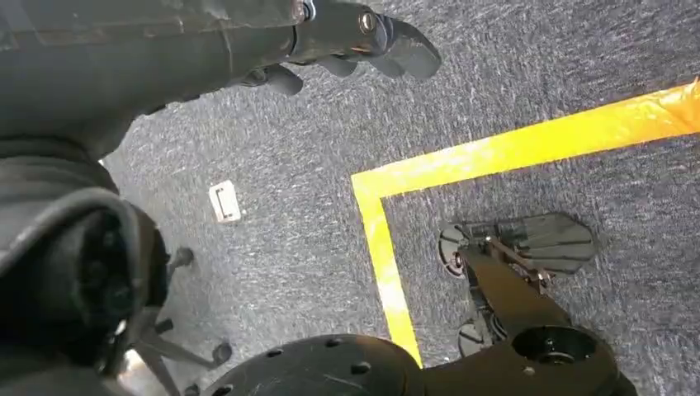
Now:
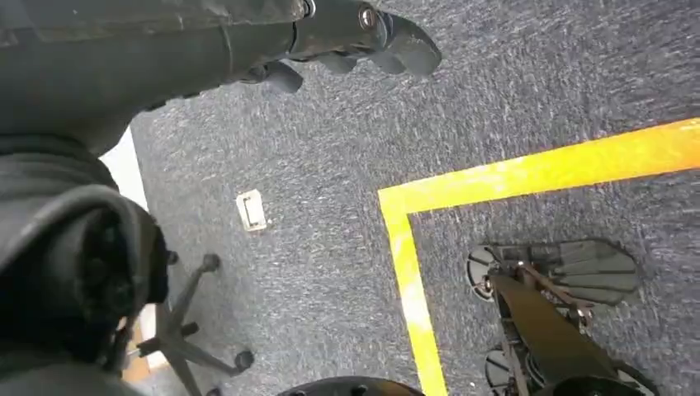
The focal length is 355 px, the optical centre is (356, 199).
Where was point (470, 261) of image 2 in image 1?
[442, 241]
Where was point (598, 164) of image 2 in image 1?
[556, 142]
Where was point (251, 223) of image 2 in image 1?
[225, 214]
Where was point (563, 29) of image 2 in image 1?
[522, 14]
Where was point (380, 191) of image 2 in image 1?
[353, 177]
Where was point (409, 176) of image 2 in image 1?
[380, 161]
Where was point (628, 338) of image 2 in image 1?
[586, 303]
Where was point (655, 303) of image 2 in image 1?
[608, 269]
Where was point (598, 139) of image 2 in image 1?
[556, 119]
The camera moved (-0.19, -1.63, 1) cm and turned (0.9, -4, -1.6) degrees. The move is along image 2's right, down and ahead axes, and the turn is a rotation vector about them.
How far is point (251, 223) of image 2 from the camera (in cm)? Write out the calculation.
Same point in image 1: (225, 214)
Lens distortion: small
Without the rotation = (225, 214) rotated by (-0.9, 4, 1.6) degrees = (252, 216)
Disparity in y = 216 - 223 = -7 px, too small to triangulate
Estimated depth ~ 87.8 cm
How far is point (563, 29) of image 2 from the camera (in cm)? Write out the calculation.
Same point in image 1: (522, 14)
Lens distortion: small
Without the rotation = (522, 14) rotated by (-0.9, 4, 1.6) degrees = (557, 20)
Disparity in y = 20 - 29 = -9 px, too small to triangulate
Estimated depth ~ 42.5 cm
